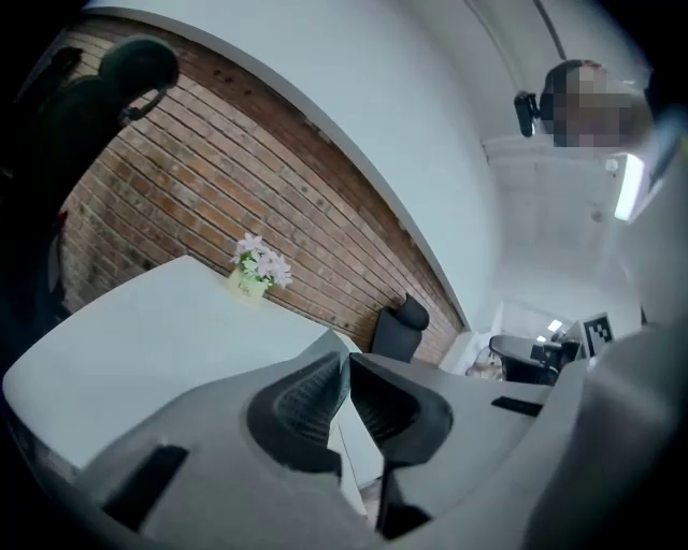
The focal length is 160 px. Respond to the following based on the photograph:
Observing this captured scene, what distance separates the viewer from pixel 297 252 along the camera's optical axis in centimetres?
67.5

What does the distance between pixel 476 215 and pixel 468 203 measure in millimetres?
238

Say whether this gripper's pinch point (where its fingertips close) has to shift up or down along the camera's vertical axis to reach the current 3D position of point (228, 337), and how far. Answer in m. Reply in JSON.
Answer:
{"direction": "down", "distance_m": 0.079}

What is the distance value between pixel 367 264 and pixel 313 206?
41.0 cm

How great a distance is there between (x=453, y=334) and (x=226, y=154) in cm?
272.2

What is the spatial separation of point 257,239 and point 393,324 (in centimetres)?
86.5

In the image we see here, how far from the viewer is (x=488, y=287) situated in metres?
1.865

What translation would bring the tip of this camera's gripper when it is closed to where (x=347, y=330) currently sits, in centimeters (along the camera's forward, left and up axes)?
(81.7, -1.8, -27.5)

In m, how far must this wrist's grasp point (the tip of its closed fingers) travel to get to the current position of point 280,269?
0.444

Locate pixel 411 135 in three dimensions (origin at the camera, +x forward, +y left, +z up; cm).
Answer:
(62.7, -33.7, 69.3)

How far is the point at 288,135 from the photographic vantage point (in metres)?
0.518

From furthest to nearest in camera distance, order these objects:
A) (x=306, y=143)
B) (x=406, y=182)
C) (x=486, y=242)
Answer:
(x=486, y=242) > (x=406, y=182) > (x=306, y=143)

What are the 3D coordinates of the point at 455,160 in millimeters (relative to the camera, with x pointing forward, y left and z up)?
(840, -761, 779)

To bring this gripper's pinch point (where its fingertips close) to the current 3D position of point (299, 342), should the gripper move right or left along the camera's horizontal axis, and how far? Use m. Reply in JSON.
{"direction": "left", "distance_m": 0.145}

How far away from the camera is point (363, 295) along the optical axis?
917 mm

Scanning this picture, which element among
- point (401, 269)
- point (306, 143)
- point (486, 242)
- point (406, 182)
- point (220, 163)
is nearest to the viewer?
point (220, 163)

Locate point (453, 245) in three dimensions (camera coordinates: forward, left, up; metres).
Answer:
(1.027, -0.786, 0.210)

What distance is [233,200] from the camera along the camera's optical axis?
50.2cm

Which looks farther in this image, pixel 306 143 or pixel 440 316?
pixel 440 316

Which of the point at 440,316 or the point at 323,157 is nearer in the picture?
the point at 323,157

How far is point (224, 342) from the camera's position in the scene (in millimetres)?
266

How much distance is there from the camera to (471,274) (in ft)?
4.444

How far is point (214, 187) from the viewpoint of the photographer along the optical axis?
1.489 feet

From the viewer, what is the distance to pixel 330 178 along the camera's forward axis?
65.3cm

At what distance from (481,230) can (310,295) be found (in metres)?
1.649

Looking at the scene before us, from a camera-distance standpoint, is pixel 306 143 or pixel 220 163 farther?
pixel 306 143

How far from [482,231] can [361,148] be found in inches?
58.63
